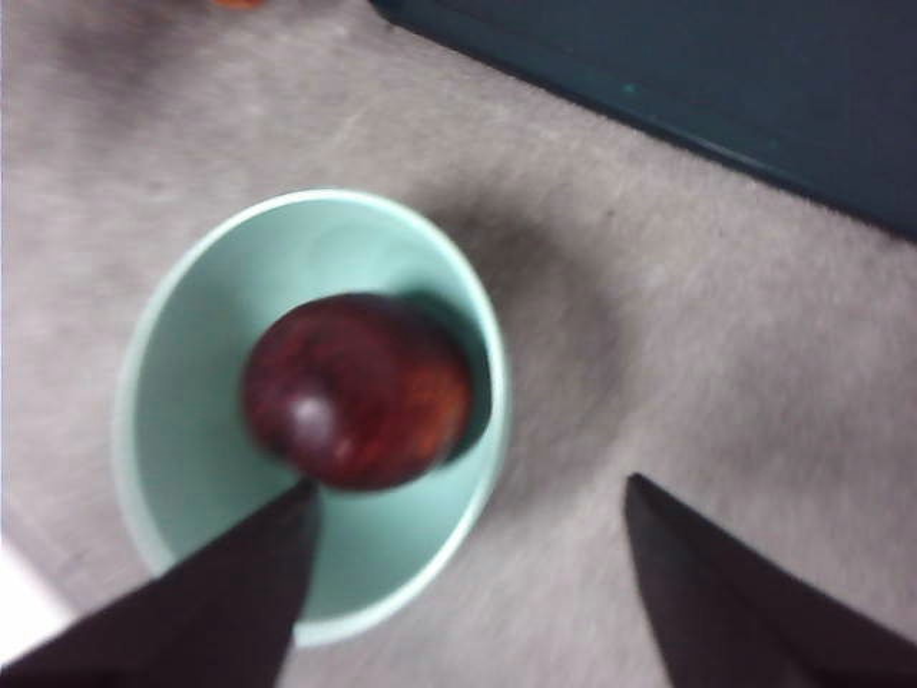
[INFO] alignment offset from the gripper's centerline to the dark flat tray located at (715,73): Right by 8 centimetres; up by 8 centimetres
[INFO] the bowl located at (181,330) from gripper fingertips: 11 centimetres
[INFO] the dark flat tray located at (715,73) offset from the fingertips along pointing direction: 12 centimetres
